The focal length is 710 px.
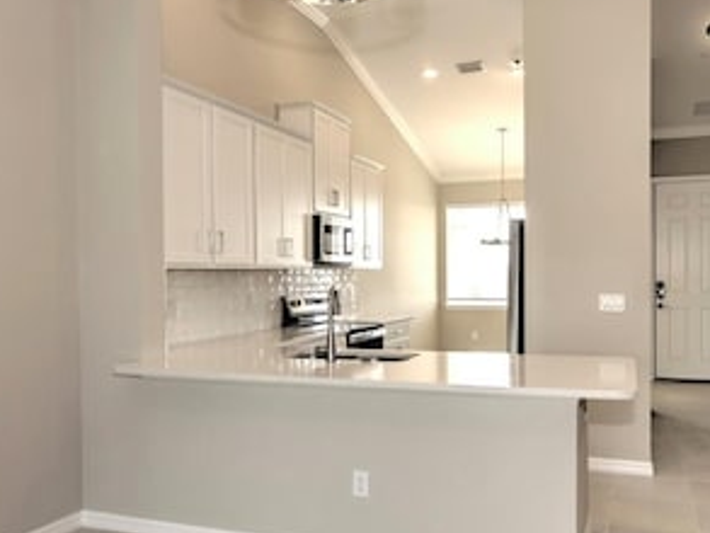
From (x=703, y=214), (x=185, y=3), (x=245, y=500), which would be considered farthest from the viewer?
(x=703, y=214)

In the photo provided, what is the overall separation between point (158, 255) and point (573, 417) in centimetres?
211

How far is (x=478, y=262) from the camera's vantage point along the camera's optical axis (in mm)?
9423

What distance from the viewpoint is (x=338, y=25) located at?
623 cm

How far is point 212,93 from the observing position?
176 inches

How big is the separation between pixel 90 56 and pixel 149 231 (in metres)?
0.91

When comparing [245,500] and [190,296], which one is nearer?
[245,500]

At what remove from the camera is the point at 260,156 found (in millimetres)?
4647

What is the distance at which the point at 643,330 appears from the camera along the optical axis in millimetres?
4079

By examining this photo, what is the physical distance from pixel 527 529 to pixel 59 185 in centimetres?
263

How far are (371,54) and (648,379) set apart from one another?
13.1 feet

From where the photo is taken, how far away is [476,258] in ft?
30.9

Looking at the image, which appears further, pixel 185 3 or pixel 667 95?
pixel 667 95

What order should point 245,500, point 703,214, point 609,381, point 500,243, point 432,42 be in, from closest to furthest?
point 609,381 < point 245,500 < point 432,42 < point 703,214 < point 500,243

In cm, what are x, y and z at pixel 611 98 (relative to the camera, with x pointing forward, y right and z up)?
(411, 154, 101)

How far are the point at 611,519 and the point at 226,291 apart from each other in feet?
8.93

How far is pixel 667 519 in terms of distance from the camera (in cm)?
352

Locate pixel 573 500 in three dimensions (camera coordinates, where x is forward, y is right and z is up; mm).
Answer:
(2707, 846, -899)

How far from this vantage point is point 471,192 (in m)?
9.32

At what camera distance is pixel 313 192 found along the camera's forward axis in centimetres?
543

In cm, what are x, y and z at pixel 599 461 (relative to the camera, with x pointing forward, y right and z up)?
(427, 150, -119)

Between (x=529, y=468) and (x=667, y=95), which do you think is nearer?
(x=529, y=468)

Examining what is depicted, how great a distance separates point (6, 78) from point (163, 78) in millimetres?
725
